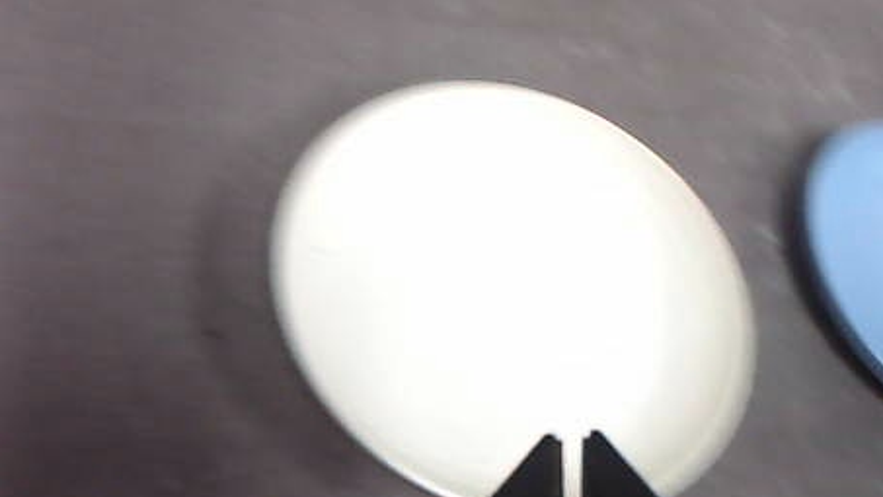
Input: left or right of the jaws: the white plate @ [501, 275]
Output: left
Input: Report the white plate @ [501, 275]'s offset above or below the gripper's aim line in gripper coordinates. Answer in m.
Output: down by 0.076 metres
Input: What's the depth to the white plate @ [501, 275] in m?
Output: about 0.385 metres
